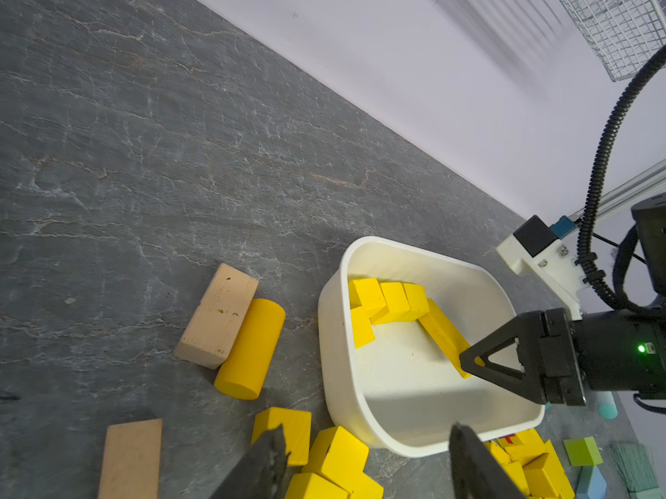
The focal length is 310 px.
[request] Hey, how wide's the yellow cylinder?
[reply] Approximately 0.026 meters.
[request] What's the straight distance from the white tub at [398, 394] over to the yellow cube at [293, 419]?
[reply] About 0.125 meters.
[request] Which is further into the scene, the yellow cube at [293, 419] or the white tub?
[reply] That's the white tub.
